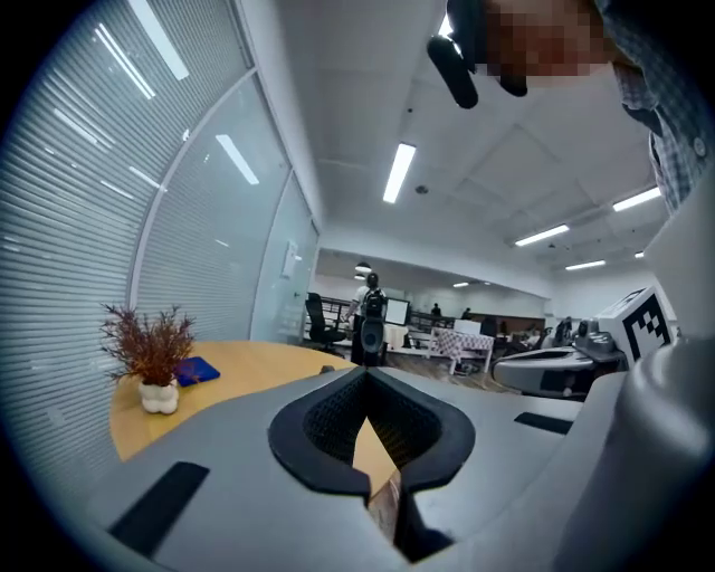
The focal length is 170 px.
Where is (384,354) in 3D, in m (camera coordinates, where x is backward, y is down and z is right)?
(-2.753, 1.205, 0.425)

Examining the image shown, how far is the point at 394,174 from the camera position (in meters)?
1.978

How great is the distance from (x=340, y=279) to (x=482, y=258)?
4.218 m

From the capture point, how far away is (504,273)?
12.943 feet

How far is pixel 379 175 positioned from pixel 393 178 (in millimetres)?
1071

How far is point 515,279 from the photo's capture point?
396.5 cm

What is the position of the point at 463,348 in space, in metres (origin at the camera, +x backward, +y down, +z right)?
(-2.688, 1.155, 1.868)

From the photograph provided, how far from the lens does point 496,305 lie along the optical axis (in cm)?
489.4

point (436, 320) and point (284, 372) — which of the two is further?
point (436, 320)

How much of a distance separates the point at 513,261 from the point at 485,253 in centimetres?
120.0

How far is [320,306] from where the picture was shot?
2930 millimetres

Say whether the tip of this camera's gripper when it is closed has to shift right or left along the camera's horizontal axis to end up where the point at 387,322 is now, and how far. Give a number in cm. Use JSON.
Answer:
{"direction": "right", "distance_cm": 44.7}

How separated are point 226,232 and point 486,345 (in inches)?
161.86

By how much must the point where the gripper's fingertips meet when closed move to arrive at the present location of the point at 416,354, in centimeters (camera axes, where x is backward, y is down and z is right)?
(-354.6, 158.2, 129.5)

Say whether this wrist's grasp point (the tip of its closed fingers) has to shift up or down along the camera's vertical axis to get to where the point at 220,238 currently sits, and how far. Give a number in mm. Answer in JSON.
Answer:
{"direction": "up", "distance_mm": 338}

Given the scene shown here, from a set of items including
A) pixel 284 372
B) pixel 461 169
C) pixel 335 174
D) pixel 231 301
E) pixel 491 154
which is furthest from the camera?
pixel 335 174

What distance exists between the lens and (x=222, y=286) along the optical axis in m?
0.953

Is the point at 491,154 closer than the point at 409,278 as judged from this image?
Yes

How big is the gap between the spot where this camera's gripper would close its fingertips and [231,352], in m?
0.872

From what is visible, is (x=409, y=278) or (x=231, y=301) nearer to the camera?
(x=231, y=301)

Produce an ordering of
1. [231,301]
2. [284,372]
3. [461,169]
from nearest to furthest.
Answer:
[284,372] → [231,301] → [461,169]

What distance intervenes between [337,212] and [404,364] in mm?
3487

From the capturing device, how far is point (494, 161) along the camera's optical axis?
2.004m

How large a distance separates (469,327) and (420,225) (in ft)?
8.332

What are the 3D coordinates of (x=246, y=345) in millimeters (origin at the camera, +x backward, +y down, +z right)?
(-793, 336, -621)

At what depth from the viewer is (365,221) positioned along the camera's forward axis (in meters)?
3.709

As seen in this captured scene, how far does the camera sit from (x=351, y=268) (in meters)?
5.662
